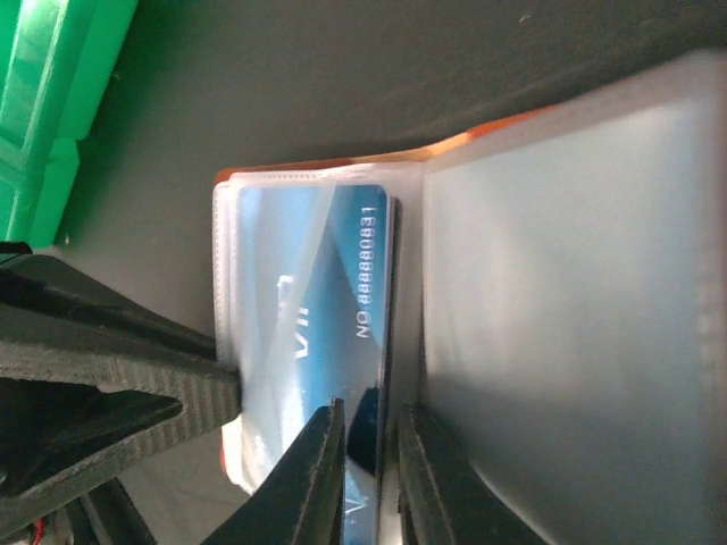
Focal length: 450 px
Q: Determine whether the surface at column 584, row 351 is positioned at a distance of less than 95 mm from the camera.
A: yep
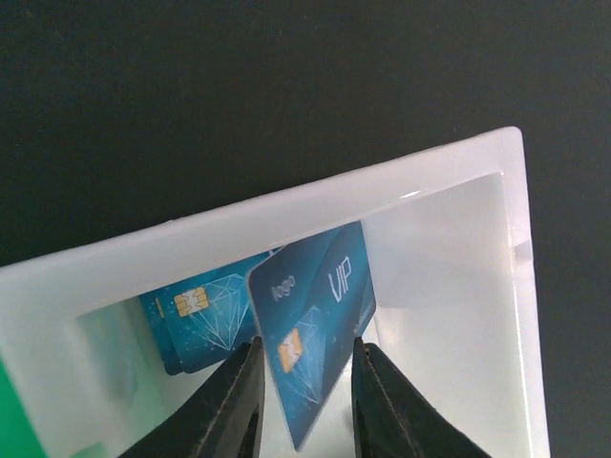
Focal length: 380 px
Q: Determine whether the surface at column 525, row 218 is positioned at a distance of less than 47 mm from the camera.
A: nope
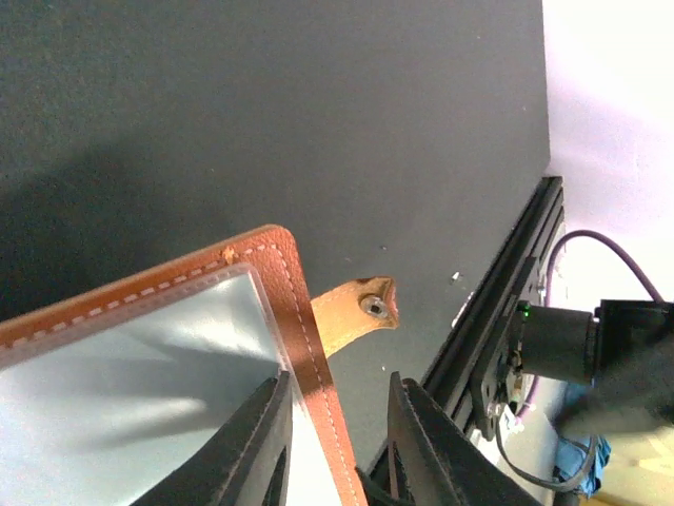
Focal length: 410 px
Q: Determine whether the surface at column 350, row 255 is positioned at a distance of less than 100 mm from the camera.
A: nope
